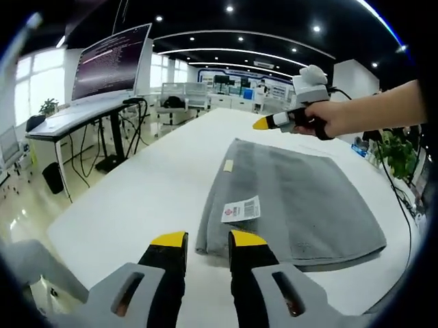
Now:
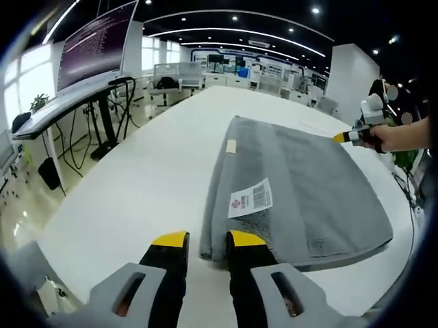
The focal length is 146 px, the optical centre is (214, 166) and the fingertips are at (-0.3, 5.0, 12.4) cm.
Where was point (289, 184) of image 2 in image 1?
[278, 198]
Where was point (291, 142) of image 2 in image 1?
[285, 162]
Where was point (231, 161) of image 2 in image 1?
[227, 178]
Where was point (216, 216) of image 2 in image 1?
[212, 220]
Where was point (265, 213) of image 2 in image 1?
[253, 221]
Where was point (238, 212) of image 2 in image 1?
[230, 219]
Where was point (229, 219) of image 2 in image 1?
[222, 223]
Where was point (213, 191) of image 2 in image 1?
[210, 201]
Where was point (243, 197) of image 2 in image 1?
[235, 208]
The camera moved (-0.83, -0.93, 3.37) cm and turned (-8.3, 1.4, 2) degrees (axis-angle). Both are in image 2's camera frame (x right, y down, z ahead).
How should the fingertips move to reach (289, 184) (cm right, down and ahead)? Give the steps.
Match in image 1: (278, 198)
Lens distortion: too large to triangulate
Depth by eye ≈ 18.2 cm
Right of the camera ≈ 10.3 cm
Down from the camera ≈ 2.6 cm
From the fingertips = (right, down, depth) − fingertips = (10.3, 2.6, 18.2) − (-0.3, 5.0, 12.4) = (10.6, -2.4, 5.8) cm
Would closing now pinch that exact spot? no
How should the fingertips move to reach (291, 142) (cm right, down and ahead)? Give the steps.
Match in image 1: (285, 162)
Lens distortion: too large to triangulate
Depth by eye ≈ 29.0 cm
Right of the camera ≈ 17.0 cm
Down from the camera ≈ -5.4 cm
From the fingertips = (right, down, depth) − fingertips = (17.0, -5.4, 29.0) − (-0.3, 5.0, 12.4) = (17.3, -10.4, 16.6) cm
Would closing now pinch that exact spot? no
